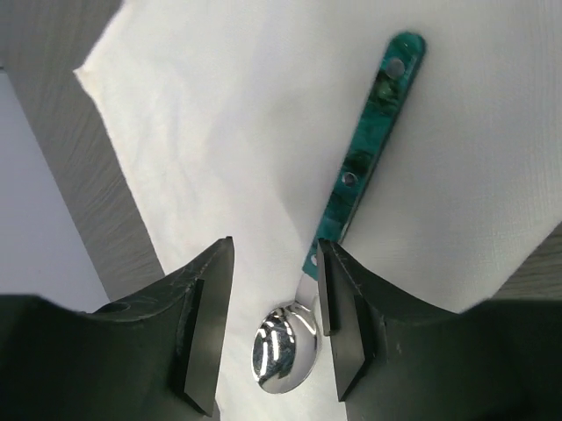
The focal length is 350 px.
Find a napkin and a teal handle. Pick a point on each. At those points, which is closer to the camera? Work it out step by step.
Napkin: pixel (229, 101), depth ≈ 19.1 cm
Teal handle: pixel (405, 53), depth ≈ 11.9 cm
Compare the depths: 11.9 < 19.1
Closer: teal handle
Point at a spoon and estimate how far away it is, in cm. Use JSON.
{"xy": [285, 341], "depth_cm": 20.3}
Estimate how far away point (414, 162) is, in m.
0.134
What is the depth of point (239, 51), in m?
0.175
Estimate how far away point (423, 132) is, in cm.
12.8
